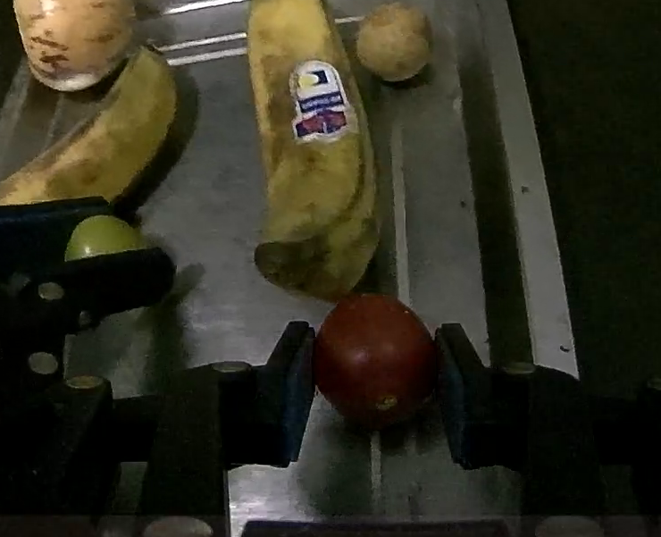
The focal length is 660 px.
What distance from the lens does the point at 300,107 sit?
0.193 metres

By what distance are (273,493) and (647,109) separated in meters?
0.173

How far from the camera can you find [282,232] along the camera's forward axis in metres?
0.158

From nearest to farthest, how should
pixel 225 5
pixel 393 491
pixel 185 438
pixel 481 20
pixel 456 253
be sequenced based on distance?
pixel 185 438, pixel 393 491, pixel 456 253, pixel 481 20, pixel 225 5

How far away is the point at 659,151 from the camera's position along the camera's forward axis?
199mm

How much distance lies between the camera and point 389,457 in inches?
6.88

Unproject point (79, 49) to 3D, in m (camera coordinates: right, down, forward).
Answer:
(-0.097, -0.080, 0.232)

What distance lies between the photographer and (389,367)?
0.443 ft

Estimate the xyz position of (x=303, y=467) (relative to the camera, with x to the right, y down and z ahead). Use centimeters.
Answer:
(-0.8, 5.5, 17.9)

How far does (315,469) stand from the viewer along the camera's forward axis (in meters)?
0.178

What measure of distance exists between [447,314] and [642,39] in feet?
0.436

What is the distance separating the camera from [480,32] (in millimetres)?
218

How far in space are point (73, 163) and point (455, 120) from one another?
0.420 ft

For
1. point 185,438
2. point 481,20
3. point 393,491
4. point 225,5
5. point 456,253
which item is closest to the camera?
point 185,438

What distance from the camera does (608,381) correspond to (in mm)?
172

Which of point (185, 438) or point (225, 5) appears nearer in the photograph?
point (185, 438)

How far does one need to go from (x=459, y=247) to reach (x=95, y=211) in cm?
11.3

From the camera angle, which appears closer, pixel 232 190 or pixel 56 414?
pixel 56 414

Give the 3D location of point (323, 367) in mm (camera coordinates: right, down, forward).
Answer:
(-2, 21, 141)

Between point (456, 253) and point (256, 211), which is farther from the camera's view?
point (256, 211)

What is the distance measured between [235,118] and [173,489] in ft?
0.620

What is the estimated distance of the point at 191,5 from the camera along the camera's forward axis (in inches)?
10.84

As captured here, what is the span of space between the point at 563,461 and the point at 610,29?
205mm
